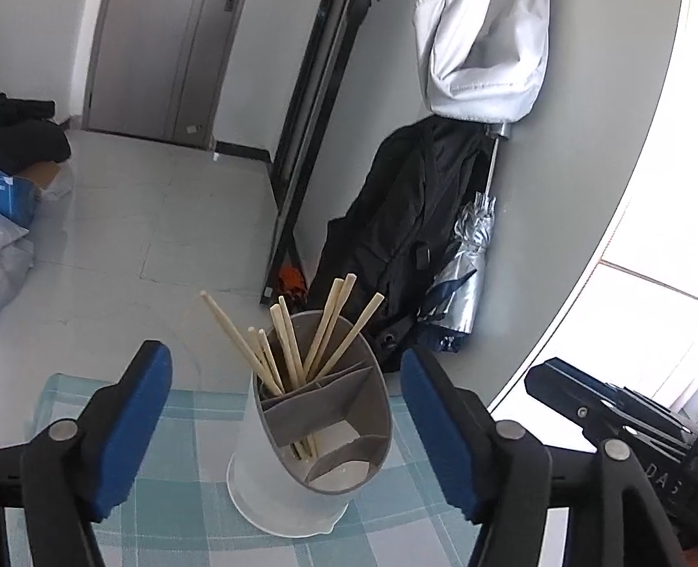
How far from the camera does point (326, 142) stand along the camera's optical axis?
1.262m

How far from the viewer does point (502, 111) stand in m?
0.468

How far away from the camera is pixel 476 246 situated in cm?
54.7

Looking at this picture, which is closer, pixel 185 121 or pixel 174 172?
pixel 174 172

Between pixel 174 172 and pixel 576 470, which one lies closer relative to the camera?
pixel 576 470

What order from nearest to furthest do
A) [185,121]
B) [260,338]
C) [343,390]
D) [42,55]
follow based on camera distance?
[260,338]
[343,390]
[42,55]
[185,121]

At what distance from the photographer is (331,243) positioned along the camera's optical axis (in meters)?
0.809

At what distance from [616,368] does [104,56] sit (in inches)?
106.69

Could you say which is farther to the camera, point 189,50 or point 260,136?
point 260,136

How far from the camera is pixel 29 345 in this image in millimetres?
755

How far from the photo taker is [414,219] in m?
0.532

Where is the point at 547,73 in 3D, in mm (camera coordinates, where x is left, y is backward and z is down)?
(-292, -459, -281)

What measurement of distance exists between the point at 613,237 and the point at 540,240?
0.341 feet

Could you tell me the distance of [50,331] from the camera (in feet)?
2.702

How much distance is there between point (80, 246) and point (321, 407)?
123.6 cm

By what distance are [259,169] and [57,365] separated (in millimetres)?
1817

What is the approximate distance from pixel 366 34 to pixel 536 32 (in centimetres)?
73.2

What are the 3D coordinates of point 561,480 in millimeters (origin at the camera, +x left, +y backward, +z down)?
(-52, -78, 47)

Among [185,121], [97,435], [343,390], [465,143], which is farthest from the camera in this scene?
[185,121]

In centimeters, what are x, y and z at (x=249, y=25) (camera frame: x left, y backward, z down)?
(53.5, -194.1, -150.8)

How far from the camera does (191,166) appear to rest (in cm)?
202.4

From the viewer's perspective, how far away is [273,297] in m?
1.250

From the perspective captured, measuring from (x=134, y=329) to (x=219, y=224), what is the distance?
0.749m
